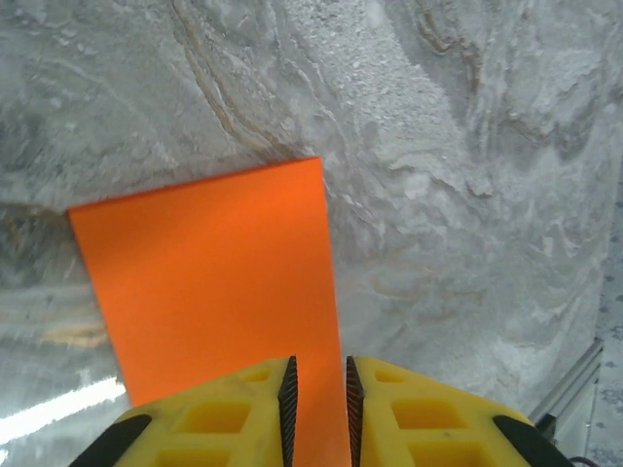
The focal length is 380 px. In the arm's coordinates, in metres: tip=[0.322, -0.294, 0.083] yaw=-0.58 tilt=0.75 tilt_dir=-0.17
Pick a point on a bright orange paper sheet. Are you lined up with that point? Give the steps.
Bright orange paper sheet: at (210, 269)
Going straight down, the gripper lands at: (210, 307)
Gap right in the picture ≈ 0.001 m
Gap up in the picture ≈ 0.015 m
Picture right, in the arm's axes = (cos(yaw), sin(yaw)) = (cos(-0.58), sin(-0.58)) = (0.836, -0.548)
Picture up, in the arm's axes = (-sin(yaw), cos(yaw)) = (0.548, 0.836)
Move = gap right * picture right + gap up * picture up = 0.001 * (0.836, -0.548) + 0.015 * (0.548, 0.836) = (0.009, 0.012) m
Goal = tip + move = (0.322, -0.294) + (0.009, 0.012) = (0.331, -0.282) m
Length of the move = sqrt(0.009^2 + 0.012^2) = 0.015 m
Lined up (within 0.02 m)? 0.015 < 0.02, so yes
